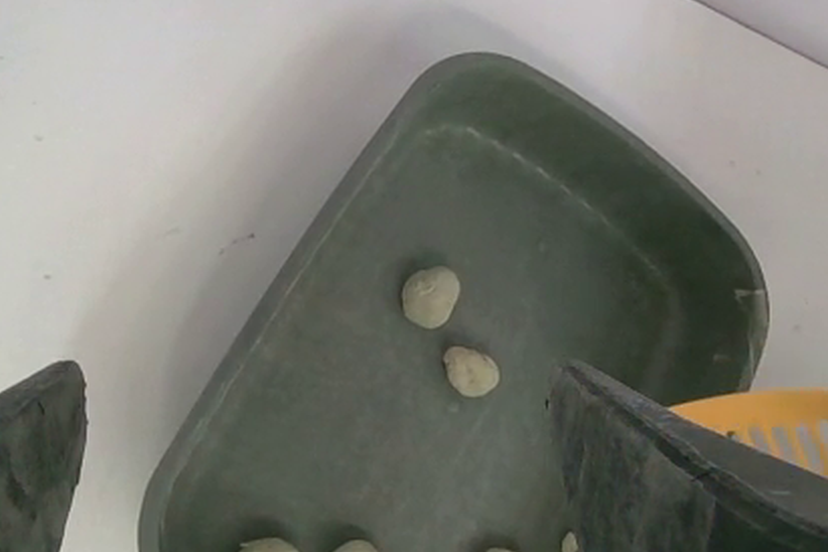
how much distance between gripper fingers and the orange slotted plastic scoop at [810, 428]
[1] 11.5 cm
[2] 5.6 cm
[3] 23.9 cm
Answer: [3] 23.9 cm
